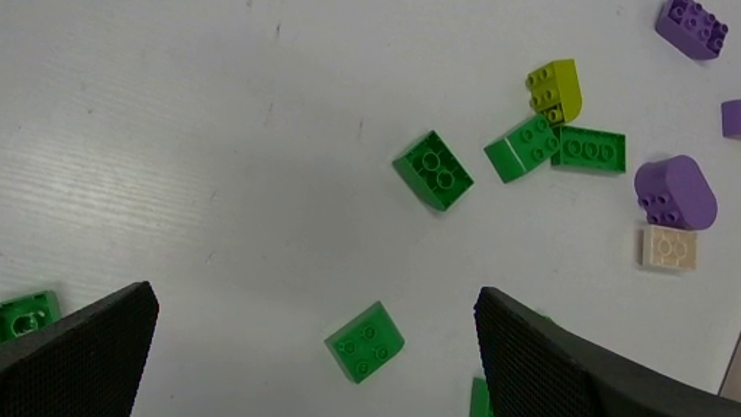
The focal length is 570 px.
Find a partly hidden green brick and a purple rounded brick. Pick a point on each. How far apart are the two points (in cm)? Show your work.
Partly hidden green brick: pixel (363, 345), depth ~ 36.3 cm
Purple rounded brick: pixel (676, 197), depth ~ 43.6 cm
Offset in the image plane ~ 26.6 cm
Depth offset = 43.6 - 36.3 = 7.3 cm
Straight-line distance = sqrt(offset in the image plane**2 + depth offset**2) = sqrt(26.6**2 + 7.3**2) = 27.6 cm
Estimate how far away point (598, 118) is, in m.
0.456
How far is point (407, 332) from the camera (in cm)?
39.1
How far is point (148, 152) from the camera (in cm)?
34.9
